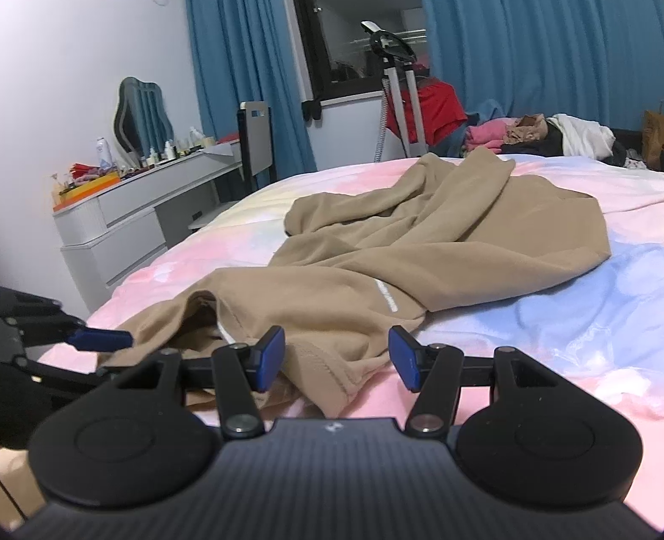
Looking through the camera, the point at (519, 192) is about 13.8 inches away.
The straight-line distance between the point at (543, 38) and the point at (186, 466) is 72.1 inches.
The camera is separated from the point at (300, 143) by 67.3 inches.
The point at (543, 38) is farther from the camera than the point at (84, 329) by 31.4 inches.
Checking the point at (225, 193) against the point at (186, 466), the farther from the camera turns out to be the point at (225, 193).
The estimated depth of the point at (105, 257) from the camera is 37.4 inches.
As the crow flies, the point at (225, 193) to the point at (300, 143) is 23.5 inches.
